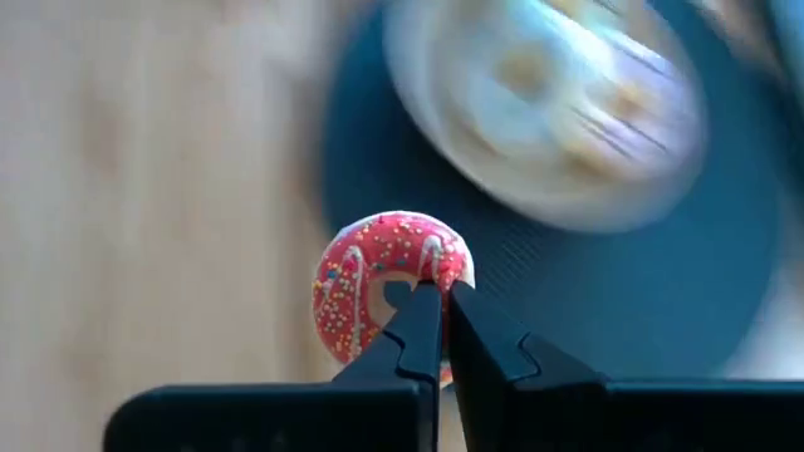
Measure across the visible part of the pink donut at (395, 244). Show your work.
True size ~ 4.5 cm
Edge pixels: (314, 313), (456, 233)
Size in the image = sqrt((456 - 314)**2 + (313 - 233)**2) = 163 px
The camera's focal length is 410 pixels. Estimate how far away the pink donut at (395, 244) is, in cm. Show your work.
Distance = focal length * true size / size in the image = 410 * 4.5 / 163 = 11.3 cm
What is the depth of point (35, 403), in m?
0.187
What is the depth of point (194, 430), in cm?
3.6
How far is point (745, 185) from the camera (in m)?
0.290
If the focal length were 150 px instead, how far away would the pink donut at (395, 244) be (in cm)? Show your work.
Distance = focal length * true size / size in the image = 150 * 4.5 / 163 = 4.1 cm
